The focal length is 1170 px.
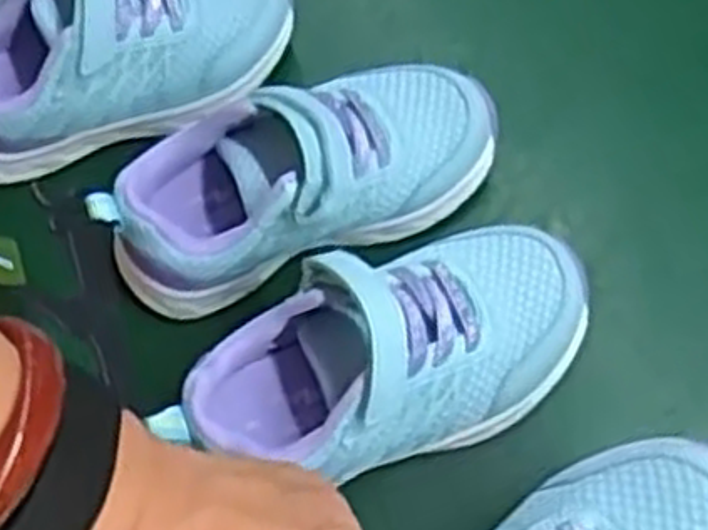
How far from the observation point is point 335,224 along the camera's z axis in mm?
457

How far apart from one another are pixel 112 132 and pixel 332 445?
0.177 m

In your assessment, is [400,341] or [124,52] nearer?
[400,341]

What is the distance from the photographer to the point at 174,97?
49.6cm

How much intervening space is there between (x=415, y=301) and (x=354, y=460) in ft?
0.200

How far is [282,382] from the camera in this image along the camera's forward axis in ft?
1.481

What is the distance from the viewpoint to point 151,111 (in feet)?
1.633

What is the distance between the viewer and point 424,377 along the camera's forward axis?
418mm

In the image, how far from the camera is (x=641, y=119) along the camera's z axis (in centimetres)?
50.9

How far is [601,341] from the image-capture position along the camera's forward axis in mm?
478

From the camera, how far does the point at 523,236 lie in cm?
45.1

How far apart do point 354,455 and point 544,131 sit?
0.579 ft

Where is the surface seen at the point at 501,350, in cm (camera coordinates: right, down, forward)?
(5.4, 3.1, 43.4)

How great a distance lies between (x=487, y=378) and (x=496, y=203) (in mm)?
92

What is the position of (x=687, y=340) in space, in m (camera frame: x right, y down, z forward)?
(0.134, 0.030, 0.483)

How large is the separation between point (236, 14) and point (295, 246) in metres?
0.110

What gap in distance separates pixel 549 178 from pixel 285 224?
130mm

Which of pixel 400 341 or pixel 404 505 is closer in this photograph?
pixel 400 341

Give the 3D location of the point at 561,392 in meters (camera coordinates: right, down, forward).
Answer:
(0.081, 0.050, 0.469)

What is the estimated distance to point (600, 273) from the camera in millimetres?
488

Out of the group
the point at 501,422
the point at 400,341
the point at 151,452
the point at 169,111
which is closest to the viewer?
the point at 151,452

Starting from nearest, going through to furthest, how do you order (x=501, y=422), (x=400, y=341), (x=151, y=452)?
(x=151, y=452), (x=400, y=341), (x=501, y=422)

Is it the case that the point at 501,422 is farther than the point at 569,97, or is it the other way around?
the point at 569,97
